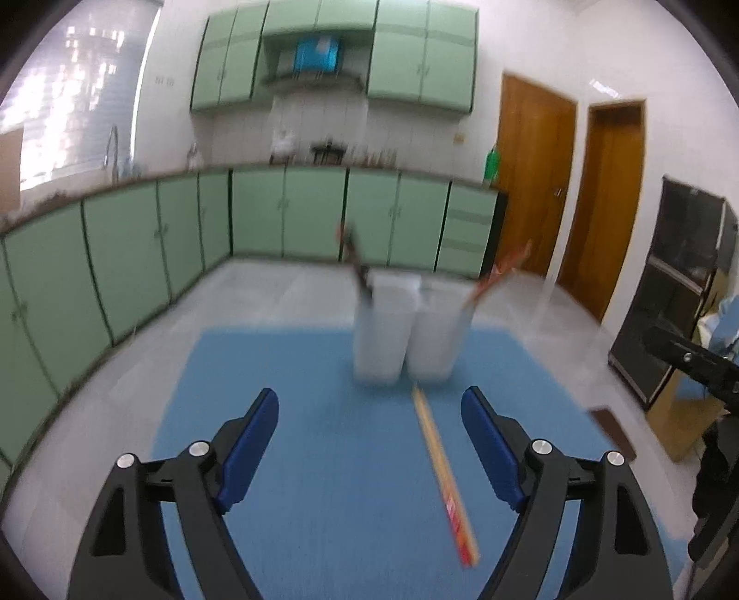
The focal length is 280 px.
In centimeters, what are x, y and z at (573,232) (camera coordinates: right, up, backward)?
(202.0, 79.6, -216.5)

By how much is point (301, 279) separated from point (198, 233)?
0.79 meters

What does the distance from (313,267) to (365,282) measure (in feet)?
6.18

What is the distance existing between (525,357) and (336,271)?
68.01 inches

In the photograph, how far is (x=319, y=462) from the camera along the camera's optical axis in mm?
252

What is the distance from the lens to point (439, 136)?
2023mm

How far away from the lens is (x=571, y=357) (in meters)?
1.33

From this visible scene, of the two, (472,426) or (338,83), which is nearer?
(472,426)

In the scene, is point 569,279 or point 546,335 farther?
point 569,279

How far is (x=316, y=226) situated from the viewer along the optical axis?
1.99 meters

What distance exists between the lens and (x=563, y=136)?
1830 millimetres

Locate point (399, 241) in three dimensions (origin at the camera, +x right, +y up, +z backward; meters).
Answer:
(0.225, 0.523, -2.005)

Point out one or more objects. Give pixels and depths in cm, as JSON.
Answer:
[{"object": "dark-handled utensil", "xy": [358, 263], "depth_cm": 25.5}, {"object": "blue mat", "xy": [324, 462], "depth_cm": 25.3}]

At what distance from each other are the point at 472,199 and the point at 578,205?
135.0 cm

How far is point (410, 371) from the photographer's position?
0.38 meters

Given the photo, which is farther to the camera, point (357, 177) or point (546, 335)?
point (357, 177)

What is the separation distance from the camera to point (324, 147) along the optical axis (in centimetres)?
186.0

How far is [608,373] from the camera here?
120.1 cm
